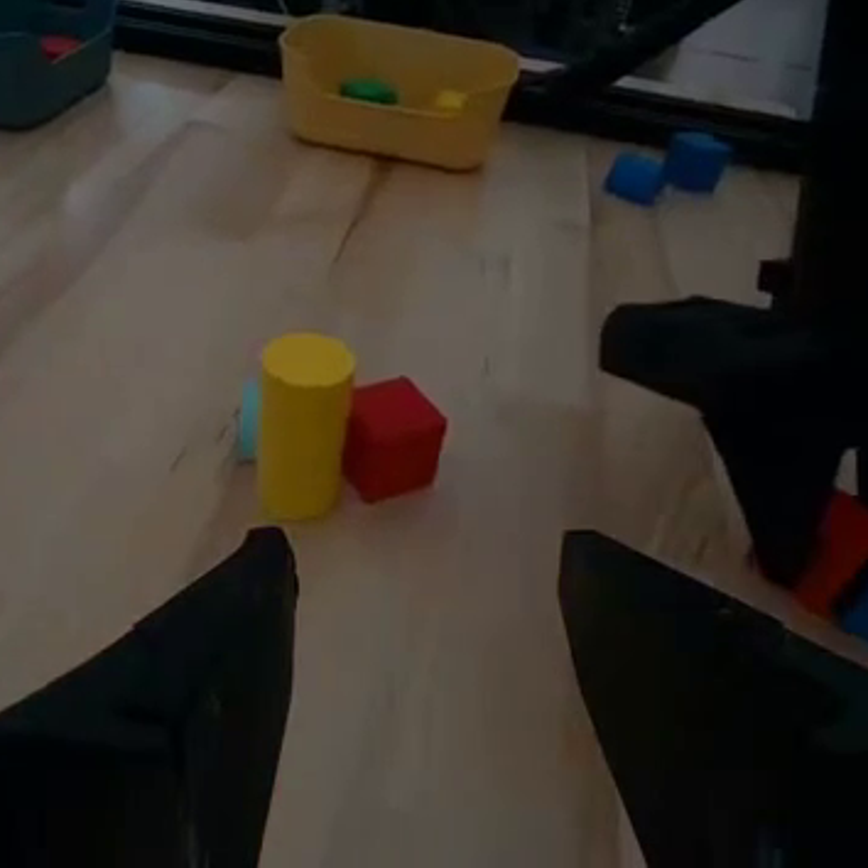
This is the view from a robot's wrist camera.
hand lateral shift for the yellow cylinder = left 3 centimeters
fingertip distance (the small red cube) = 16 centimeters
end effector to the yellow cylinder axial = 14 centimeters
